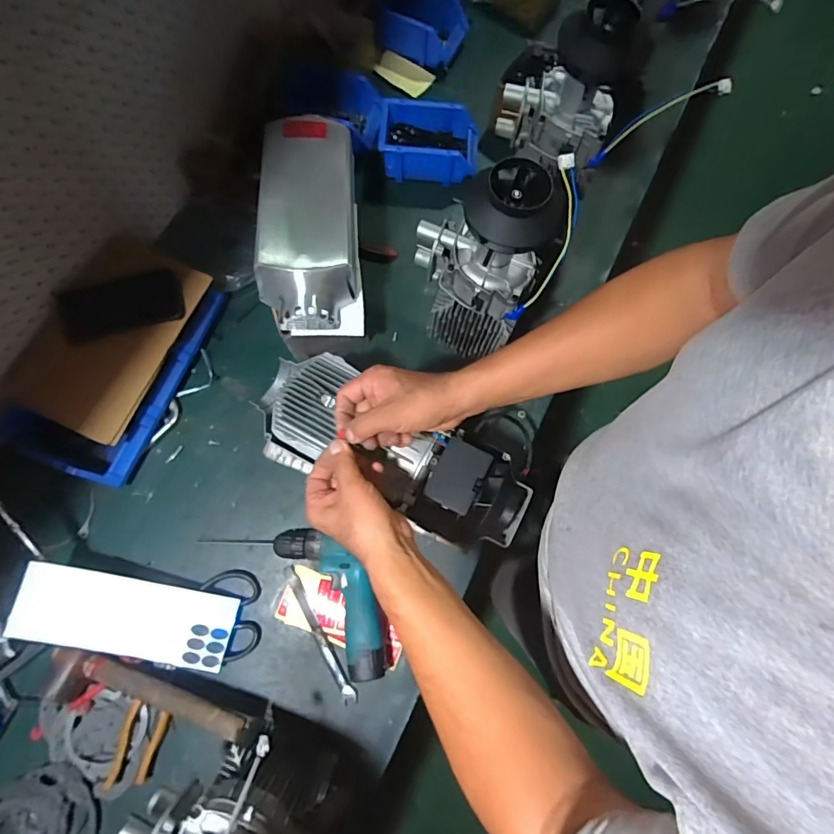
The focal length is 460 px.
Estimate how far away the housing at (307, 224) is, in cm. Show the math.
Opposite edges: (301, 115), (309, 332)
Actual span parallel to the image plane ≈ 33.0 cm
Span in the image = √((309 - 301)² + (332 - 115)²) = 217 px
Distance from the camera = focal length × actual span / span in the image = 460 × 33.0 / 217 = 70.0 cm
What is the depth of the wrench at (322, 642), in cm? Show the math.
Opposite edges: (290, 575), (353, 701)
Actual span parallel to the image plane ≈ 20.2 cm
Span in the image = √((353 - 290)² + (701 - 575)²) = 141 px
Distance from the camera = focal length × actual span / span in the image = 460 × 20.2 / 141 = 65.9 cm
